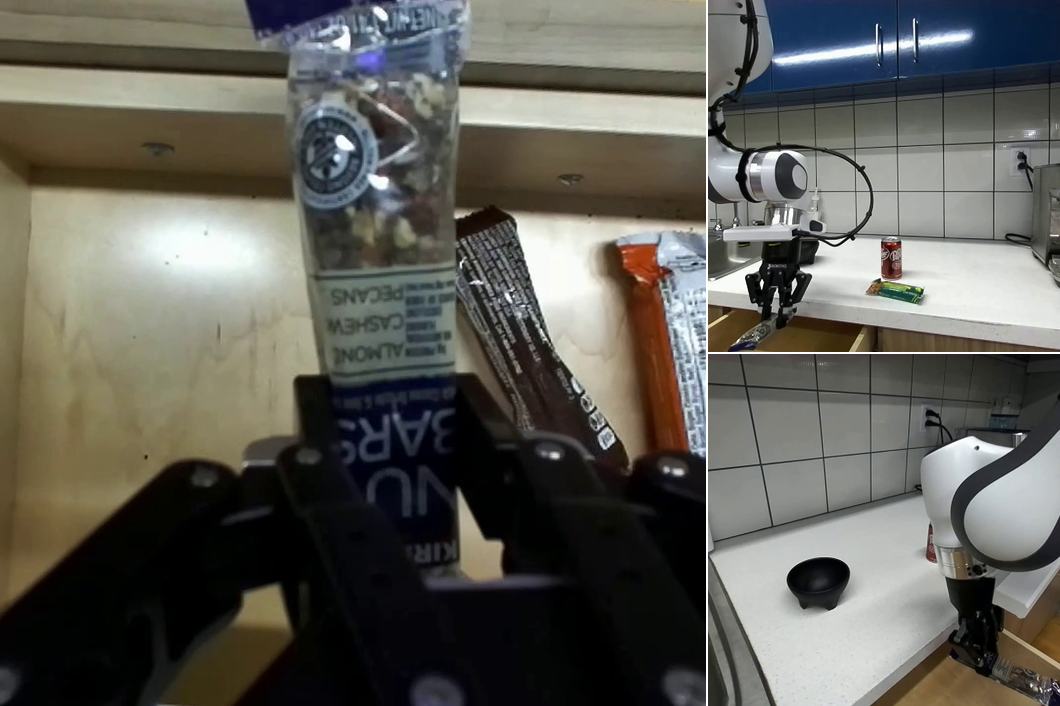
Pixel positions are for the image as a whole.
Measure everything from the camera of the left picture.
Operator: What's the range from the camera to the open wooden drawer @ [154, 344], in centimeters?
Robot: Estimated at 30.6 centimeters.
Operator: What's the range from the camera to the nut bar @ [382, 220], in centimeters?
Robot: Estimated at 14.7 centimeters.
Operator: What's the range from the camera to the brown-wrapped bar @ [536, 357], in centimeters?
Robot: Estimated at 28.8 centimeters.
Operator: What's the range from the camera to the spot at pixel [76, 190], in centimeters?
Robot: Estimated at 30.2 centimeters.
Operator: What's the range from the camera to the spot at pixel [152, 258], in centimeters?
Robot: Estimated at 30.5 centimeters.
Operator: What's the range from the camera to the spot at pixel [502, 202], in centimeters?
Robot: Estimated at 31.6 centimeters.
